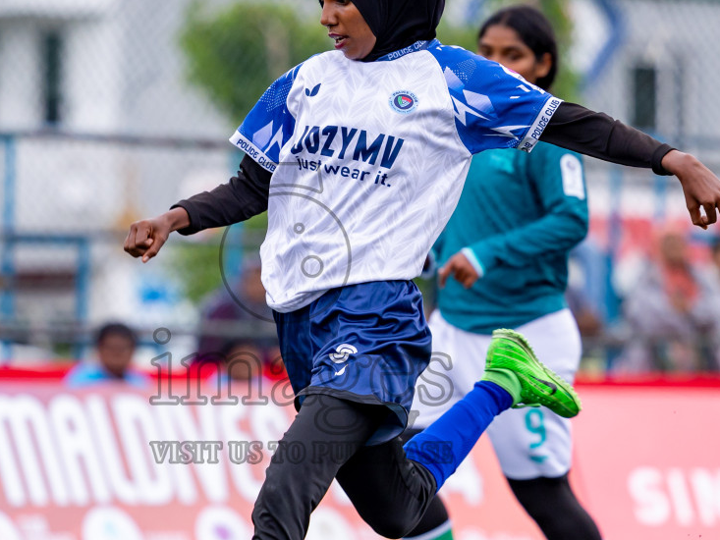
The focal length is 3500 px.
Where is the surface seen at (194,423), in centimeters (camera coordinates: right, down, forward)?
(-86, 80, 1818)

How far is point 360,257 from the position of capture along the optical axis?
28.3 ft

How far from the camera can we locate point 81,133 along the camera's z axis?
20065 millimetres

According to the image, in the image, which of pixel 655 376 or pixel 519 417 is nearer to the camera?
pixel 519 417

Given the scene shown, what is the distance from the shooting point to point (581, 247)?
26.4 m

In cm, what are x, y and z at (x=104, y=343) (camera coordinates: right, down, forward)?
(-138, 40, 1888)

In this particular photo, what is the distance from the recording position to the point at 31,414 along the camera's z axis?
17795 mm

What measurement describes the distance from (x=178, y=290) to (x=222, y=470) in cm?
2057

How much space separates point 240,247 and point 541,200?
1362 cm

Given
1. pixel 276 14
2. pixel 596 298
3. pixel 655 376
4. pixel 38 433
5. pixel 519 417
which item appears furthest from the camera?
pixel 276 14

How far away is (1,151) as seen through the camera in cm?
2820

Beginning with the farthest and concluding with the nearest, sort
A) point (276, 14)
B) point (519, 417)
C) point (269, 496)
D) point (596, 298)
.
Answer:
point (276, 14), point (596, 298), point (519, 417), point (269, 496)

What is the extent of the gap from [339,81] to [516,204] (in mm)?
3506

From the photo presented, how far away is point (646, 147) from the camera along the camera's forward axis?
845 centimetres

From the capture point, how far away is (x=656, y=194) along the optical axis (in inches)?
1220

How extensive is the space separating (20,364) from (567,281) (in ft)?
27.8

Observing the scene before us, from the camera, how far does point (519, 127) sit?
8.73 m

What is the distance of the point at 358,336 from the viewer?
8562 millimetres

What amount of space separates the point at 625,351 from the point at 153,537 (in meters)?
6.69

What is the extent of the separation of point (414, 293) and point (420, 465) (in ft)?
1.89

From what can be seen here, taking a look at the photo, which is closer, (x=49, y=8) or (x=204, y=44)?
(x=49, y=8)

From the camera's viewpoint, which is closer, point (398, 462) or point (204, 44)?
point (398, 462)

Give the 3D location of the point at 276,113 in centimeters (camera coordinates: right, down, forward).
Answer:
(-22, -41, 906)
